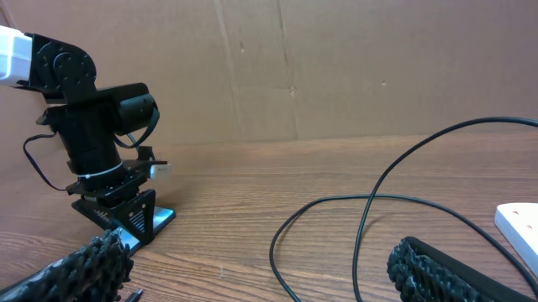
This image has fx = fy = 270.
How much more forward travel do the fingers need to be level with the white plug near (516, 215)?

6.5 inches

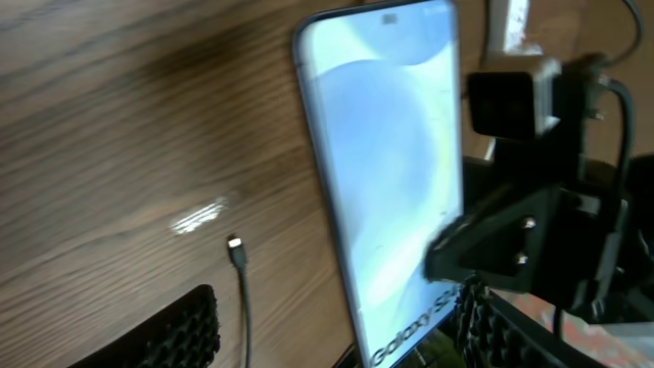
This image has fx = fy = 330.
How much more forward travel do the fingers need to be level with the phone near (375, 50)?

1.8 inches

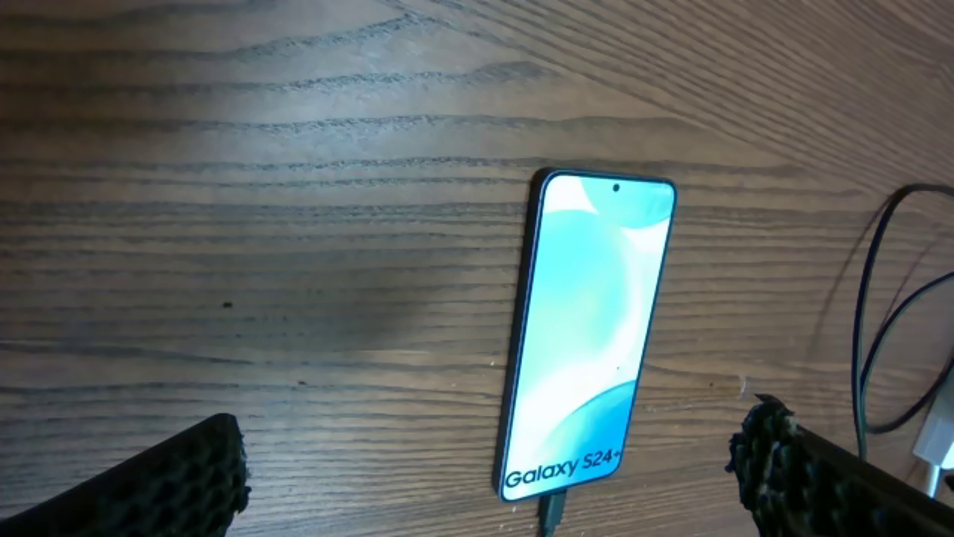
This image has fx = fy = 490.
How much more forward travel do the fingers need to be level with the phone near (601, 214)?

4.9 inches

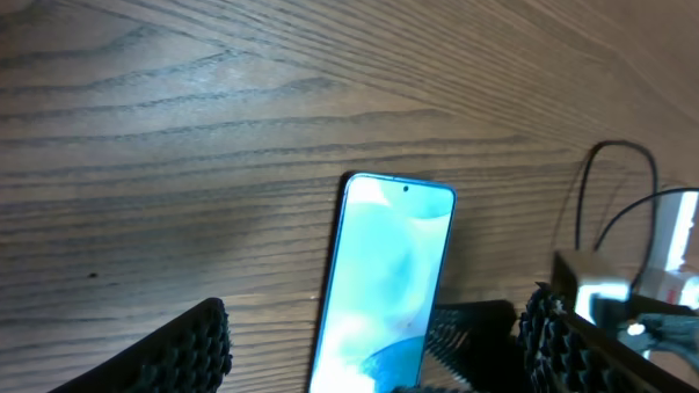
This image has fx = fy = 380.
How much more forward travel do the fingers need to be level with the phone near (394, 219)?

5.0 inches

